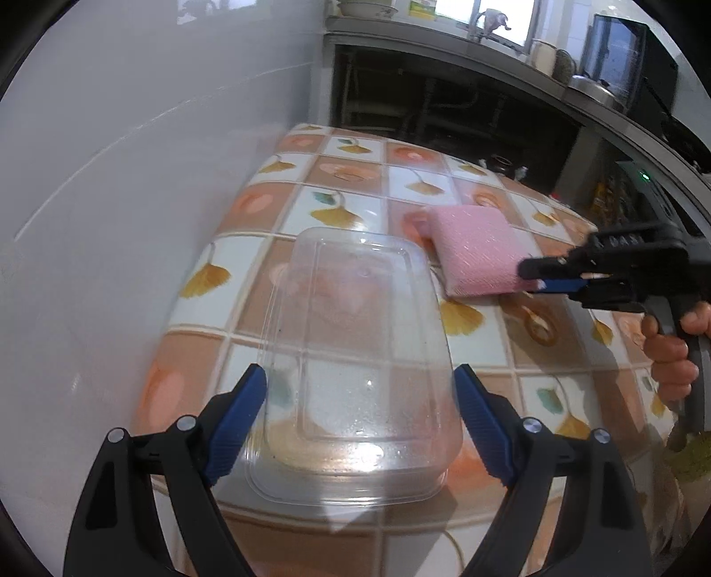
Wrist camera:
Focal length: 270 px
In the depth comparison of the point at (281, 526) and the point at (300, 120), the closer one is the point at (281, 526).
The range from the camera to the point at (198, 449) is 62 millimetres.
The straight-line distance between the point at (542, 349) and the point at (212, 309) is 258 millimetres.
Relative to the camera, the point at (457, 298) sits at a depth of 211 millimetres.
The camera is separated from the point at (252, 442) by 120 millimetres.
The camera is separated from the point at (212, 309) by 168 millimetres.
